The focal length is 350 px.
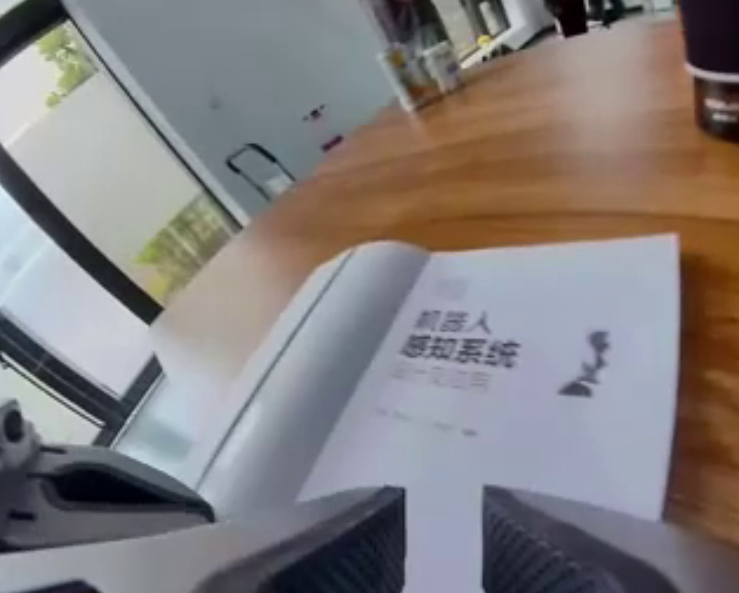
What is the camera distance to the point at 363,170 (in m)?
0.60

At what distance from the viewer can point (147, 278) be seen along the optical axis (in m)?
2.62

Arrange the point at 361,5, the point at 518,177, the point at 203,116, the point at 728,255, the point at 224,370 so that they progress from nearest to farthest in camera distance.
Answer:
the point at 728,255
the point at 518,177
the point at 224,370
the point at 203,116
the point at 361,5

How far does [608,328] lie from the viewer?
0.497 ft

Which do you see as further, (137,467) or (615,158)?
(615,158)

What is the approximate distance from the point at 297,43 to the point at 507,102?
298.9 cm

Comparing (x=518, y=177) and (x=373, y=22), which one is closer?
(x=518, y=177)

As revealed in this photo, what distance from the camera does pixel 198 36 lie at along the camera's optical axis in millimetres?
2269

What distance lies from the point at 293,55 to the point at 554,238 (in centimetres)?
326.1

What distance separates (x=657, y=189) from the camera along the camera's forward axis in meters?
0.20

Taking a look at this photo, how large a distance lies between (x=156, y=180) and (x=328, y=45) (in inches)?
71.94

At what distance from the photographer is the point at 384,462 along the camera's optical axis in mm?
177

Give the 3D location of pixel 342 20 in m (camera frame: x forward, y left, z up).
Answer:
(2.900, 0.338, 2.555)

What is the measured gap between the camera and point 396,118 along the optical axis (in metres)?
0.78

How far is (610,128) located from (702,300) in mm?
245

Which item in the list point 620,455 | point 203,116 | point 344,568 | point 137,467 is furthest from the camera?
point 203,116

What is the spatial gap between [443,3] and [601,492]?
5.81 meters

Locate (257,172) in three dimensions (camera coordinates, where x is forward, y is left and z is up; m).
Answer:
(2.621, 0.850, 0.922)

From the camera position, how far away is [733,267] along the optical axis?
13.5cm

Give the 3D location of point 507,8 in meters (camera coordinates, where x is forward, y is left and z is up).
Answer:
(4.616, -2.007, 4.739)

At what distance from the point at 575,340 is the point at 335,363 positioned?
0.519 feet

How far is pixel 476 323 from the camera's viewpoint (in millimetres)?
208

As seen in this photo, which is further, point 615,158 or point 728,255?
point 615,158
